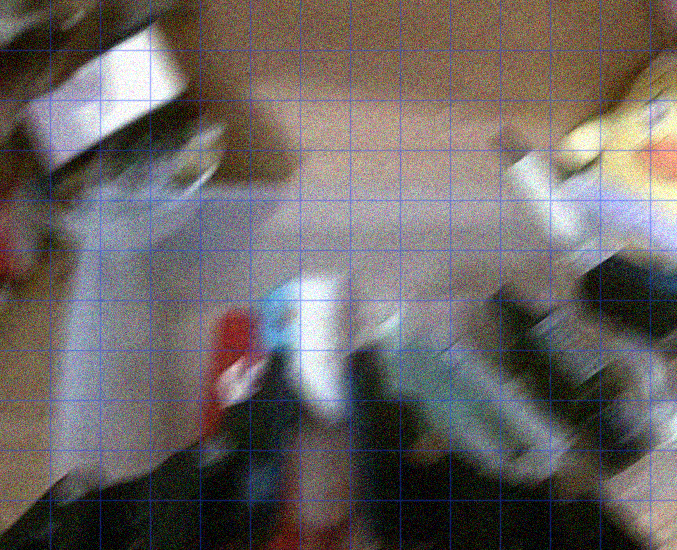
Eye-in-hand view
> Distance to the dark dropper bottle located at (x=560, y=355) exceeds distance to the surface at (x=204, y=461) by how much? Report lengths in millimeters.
approximately 112 mm
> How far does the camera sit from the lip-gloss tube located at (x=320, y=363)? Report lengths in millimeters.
approximately 111 mm
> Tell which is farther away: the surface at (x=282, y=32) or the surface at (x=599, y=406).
the surface at (x=282, y=32)
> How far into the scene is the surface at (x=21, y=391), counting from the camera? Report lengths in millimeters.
approximately 170 mm
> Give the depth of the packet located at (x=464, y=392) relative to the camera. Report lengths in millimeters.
approximately 182 mm
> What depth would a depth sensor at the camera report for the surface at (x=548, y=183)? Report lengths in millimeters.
approximately 151 mm
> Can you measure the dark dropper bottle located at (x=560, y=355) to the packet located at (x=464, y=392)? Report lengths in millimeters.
approximately 49 mm
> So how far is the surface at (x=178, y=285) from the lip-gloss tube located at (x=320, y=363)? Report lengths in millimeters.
approximately 120 mm
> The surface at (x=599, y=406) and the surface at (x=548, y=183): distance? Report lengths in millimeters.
approximately 109 mm
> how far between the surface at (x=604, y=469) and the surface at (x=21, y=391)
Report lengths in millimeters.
approximately 289 mm
